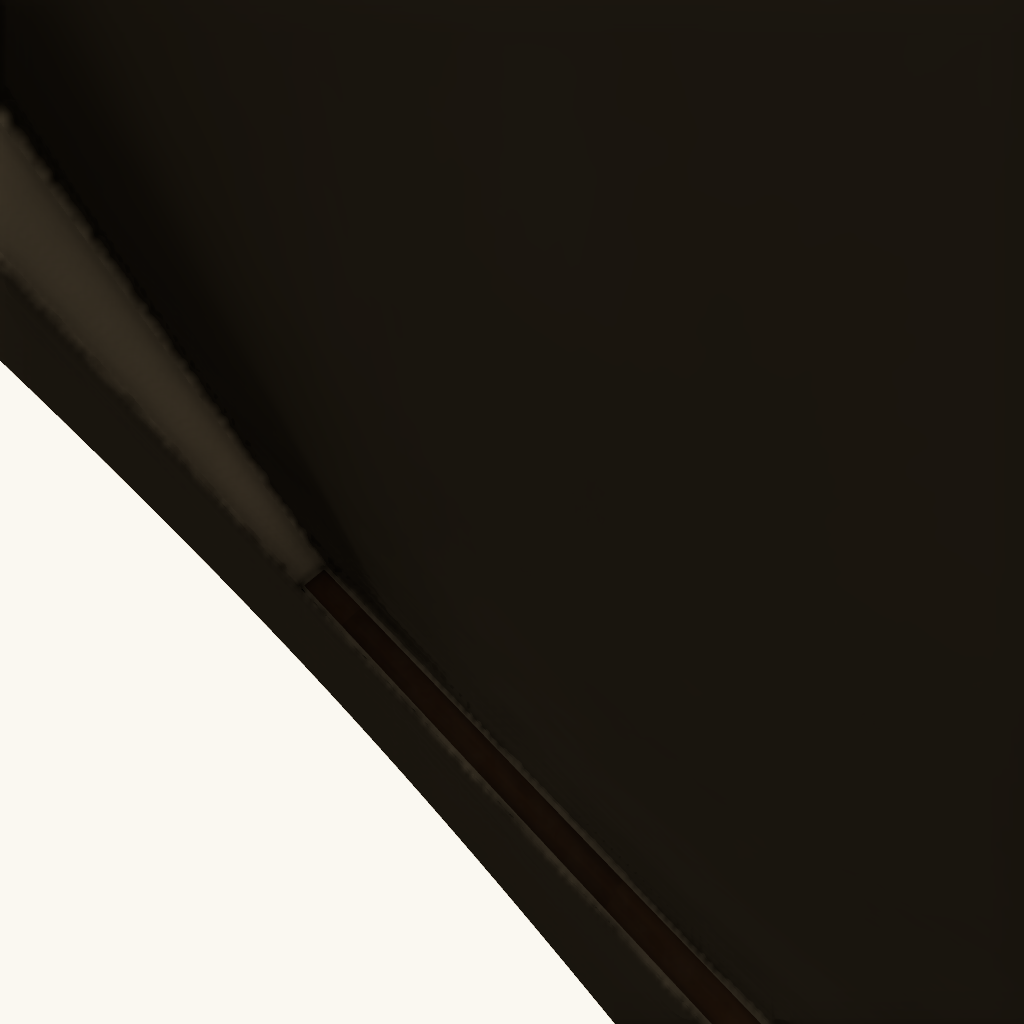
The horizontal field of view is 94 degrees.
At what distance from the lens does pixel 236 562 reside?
29 millimetres

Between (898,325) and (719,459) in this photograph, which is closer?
(898,325)

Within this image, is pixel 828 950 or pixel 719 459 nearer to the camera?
pixel 719 459

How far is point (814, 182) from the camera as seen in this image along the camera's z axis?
0.205ft

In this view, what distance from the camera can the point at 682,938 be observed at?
0.907 metres

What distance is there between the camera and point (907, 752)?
0.401 feet

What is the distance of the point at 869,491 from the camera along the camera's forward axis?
0.277ft

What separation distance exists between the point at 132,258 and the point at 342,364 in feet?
1.117

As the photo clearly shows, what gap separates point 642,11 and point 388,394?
0.533 feet

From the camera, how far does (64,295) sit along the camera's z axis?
0.487m

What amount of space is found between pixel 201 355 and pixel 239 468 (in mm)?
364

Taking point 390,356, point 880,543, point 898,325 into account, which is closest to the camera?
point 898,325

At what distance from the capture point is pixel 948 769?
11.6 centimetres

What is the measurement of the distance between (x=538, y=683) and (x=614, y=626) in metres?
0.195

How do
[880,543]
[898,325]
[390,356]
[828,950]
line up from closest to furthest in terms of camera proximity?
1. [898,325]
2. [880,543]
3. [390,356]
4. [828,950]

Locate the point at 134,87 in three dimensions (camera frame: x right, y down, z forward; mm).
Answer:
(-148, -167, 187)

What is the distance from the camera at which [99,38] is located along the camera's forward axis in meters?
0.181

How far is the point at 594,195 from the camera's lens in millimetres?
85

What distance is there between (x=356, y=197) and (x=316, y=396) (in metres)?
0.173

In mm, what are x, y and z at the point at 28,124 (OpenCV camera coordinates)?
(-360, -289, 356)

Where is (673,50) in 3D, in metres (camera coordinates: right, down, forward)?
(0.022, -0.062, 0.064)

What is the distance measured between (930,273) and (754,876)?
0.364 metres
